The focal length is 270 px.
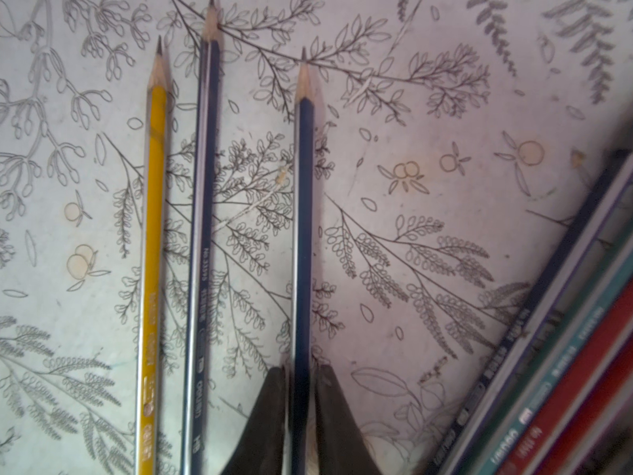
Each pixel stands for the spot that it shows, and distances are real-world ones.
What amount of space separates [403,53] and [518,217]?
68mm

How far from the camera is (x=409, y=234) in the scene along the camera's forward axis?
0.323 ft

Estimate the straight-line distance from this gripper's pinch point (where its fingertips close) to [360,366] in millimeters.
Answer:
23

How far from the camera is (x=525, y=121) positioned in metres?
0.098

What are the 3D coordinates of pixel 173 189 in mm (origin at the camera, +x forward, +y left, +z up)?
(99, 55, 17)

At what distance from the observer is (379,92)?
0.098m

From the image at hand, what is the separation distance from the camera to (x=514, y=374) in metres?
0.099

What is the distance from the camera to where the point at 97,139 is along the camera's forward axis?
0.323 feet

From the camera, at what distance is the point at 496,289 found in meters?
0.099

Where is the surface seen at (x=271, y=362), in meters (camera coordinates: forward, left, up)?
(0.099, 0.017, -0.044)

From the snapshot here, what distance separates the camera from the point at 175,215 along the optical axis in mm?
99

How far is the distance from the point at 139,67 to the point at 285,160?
0.219 feet

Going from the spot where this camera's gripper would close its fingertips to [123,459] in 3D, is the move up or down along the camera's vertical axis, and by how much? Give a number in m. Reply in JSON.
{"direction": "down", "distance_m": 0.032}

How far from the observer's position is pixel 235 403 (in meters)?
0.100

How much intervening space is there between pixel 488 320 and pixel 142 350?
0.409ft

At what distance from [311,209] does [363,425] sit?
7.6 cm

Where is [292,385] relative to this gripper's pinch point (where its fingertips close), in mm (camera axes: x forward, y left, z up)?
(0, 3, 0)

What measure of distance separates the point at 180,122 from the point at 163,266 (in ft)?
0.171

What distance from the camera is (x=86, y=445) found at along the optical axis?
101 millimetres

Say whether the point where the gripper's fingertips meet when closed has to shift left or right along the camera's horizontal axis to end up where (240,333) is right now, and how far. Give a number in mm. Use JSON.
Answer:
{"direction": "left", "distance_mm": 23}

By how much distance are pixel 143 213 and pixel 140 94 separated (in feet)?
0.145

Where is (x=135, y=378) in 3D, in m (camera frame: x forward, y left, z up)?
(0.100, 0.071, -0.051)
